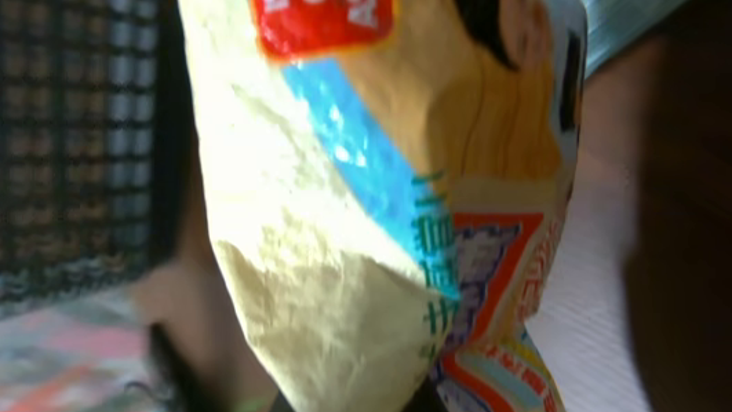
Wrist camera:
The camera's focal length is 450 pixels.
**Question:** How far back from the lens is the surface at (512, 398)?
1) 26 mm
2) 101 mm
3) 13 mm
4) 51 mm
**Answer:** 2

**Question:** How far back from the lens is the surface at (186, 376)?
1) 117 mm
2) 54 mm
3) 553 mm
4) 254 mm
**Answer:** 3

**Question:** How far back from the lens is the surface at (244, 382)?
1) 212 mm
2) 897 mm
3) 436 mm
**Answer:** 3

**Question:** How far back from the lens is the surface at (250, 283)?
1) 145 mm
2) 71 mm
3) 35 mm
4) 296 mm
**Answer:** 2

**Question:** How far back from the lens is the surface at (66, 53)?
1) 392 mm
2) 212 mm
**Answer:** 1

**Question:** How far back from the lens is the surface at (572, 269)?
1) 832 mm
2) 403 mm
3) 1715 mm
4) 196 mm
**Answer:** 4

**Question:** Range to the surface at (200, 379)?
1) 528 mm
2) 1006 mm
**Answer:** 1

